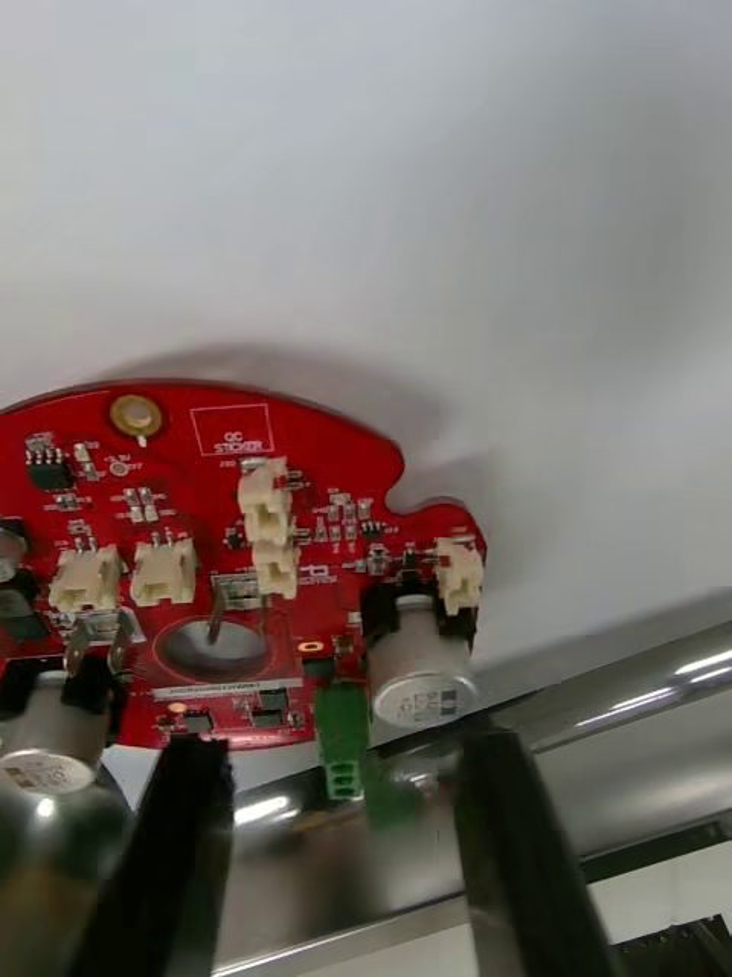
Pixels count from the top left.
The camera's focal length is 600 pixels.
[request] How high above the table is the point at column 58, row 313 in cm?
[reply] Roughly 0.0 cm.
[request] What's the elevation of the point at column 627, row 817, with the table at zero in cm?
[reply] Roughly 2.5 cm.
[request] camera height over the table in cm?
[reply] Roughly 8.6 cm.
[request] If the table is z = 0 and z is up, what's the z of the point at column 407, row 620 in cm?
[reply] Roughly 1.6 cm.
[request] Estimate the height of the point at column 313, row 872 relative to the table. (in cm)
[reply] Roughly 1.9 cm.
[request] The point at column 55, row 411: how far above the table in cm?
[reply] Roughly 1.6 cm.
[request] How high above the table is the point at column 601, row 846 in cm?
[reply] Roughly 2.9 cm.
